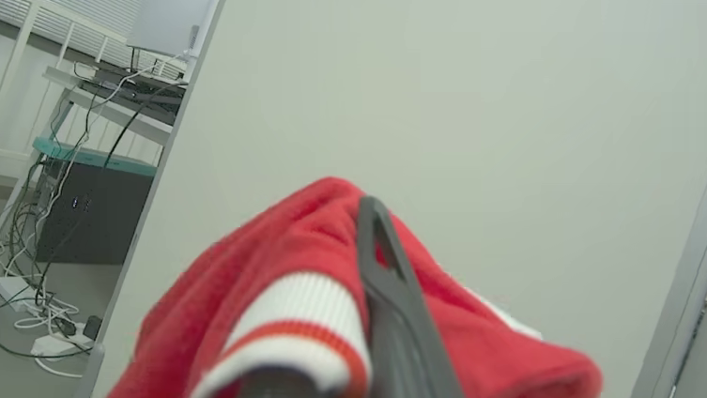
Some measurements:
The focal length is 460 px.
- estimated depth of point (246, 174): 90 centimeters
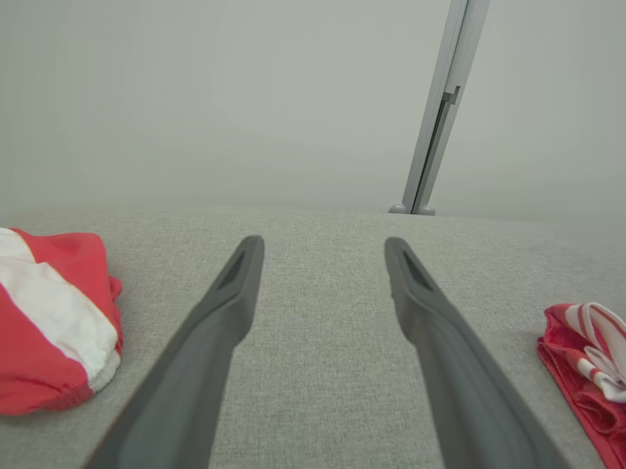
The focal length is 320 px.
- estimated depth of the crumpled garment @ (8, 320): 19 centimeters
